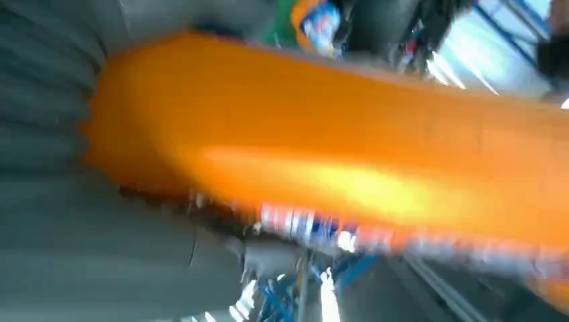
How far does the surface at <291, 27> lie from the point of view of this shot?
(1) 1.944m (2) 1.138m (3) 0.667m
3
